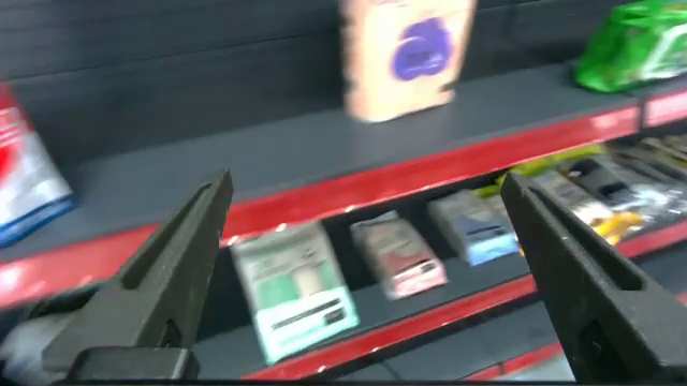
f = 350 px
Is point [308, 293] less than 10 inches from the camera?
no

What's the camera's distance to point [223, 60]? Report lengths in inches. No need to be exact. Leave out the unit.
23

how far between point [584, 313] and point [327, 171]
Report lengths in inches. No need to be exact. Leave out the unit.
13

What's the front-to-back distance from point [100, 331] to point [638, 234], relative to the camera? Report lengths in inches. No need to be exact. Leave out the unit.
29

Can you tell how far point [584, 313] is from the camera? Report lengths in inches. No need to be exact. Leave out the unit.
3

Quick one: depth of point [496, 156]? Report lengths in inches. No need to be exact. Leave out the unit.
17

